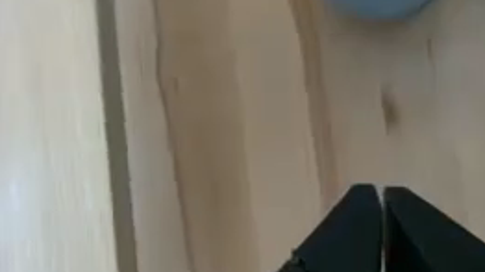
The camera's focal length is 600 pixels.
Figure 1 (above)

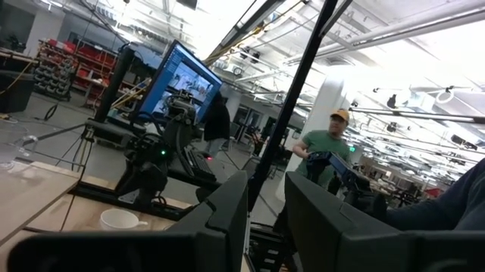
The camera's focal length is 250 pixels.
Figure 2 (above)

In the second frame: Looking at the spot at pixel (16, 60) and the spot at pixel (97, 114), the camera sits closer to the spot at pixel (97, 114).
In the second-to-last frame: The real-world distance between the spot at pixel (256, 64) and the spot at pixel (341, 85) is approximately 58 mm.
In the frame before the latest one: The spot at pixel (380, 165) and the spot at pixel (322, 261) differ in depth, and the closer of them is the spot at pixel (322, 261).
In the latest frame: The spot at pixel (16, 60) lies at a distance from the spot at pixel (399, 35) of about 4277 mm.
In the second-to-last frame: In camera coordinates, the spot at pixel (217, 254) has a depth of 382 mm.
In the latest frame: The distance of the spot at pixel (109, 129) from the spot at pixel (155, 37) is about 3674 mm.
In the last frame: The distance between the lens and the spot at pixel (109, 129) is 1004 mm.
